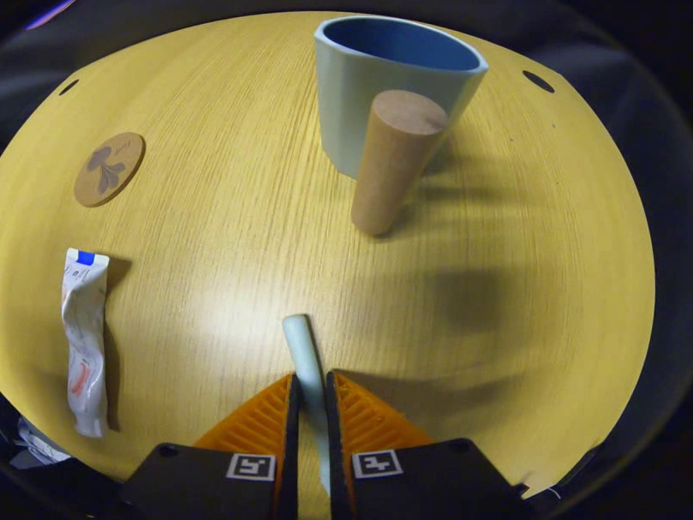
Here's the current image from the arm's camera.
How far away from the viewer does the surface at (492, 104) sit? The camera is 20 cm from the surface at (492, 104).
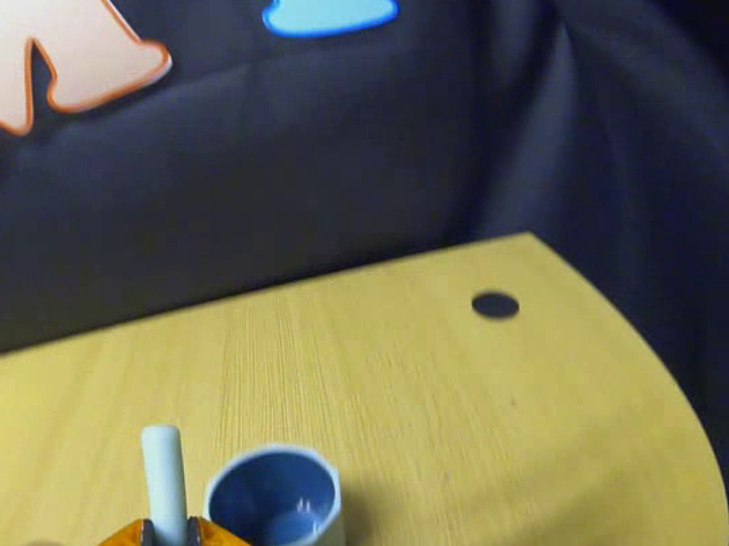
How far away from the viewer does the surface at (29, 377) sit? The camera is 43 cm from the surface at (29, 377).
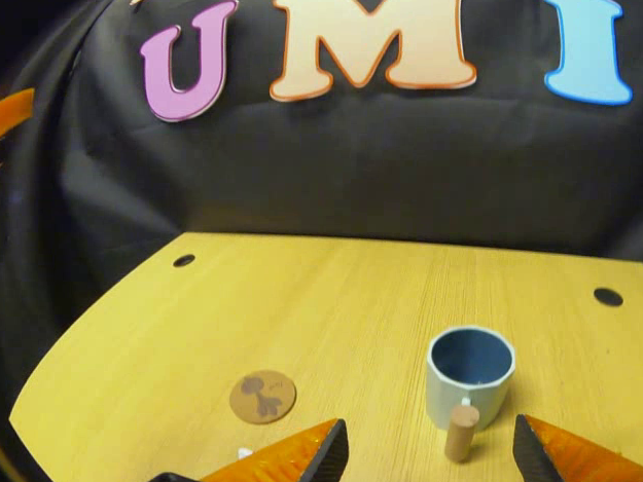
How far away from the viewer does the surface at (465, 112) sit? The camera is 47 cm from the surface at (465, 112).
